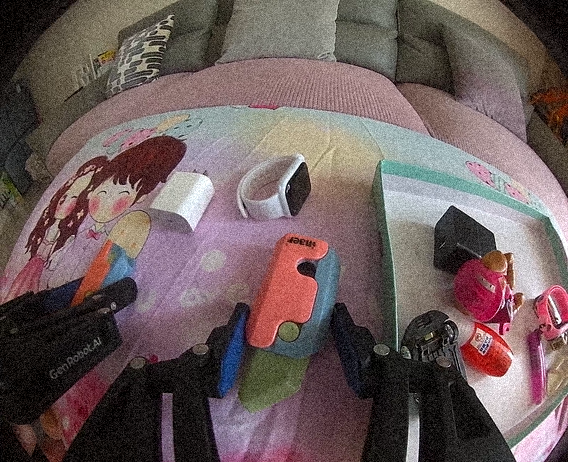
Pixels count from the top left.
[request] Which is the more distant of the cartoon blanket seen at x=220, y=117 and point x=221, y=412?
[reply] Of the cartoon blanket seen at x=220, y=117 and point x=221, y=412, the one farther from the camera is the cartoon blanket seen at x=220, y=117.
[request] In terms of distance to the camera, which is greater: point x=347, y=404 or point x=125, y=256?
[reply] Measured from the camera, the farther of point x=347, y=404 and point x=125, y=256 is point x=125, y=256.
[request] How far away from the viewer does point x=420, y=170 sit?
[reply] The photo places point x=420, y=170 at a depth of 151 millimetres.
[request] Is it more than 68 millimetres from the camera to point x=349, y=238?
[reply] Yes.
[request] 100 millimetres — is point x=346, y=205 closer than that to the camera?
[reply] No.
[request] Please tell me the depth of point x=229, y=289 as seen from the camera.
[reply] The camera sees point x=229, y=289 at a depth of 137 millimetres.
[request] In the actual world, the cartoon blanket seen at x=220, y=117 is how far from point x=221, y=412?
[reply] The 3D distance between the cartoon blanket seen at x=220, y=117 and point x=221, y=412 comes to 328 millimetres.
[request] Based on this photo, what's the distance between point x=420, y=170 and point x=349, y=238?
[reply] Point x=420, y=170 and point x=349, y=238 sit about 90 millimetres from each other.
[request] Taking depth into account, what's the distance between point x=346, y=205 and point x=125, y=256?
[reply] The distance of point x=346, y=205 from point x=125, y=256 is about 181 millimetres.
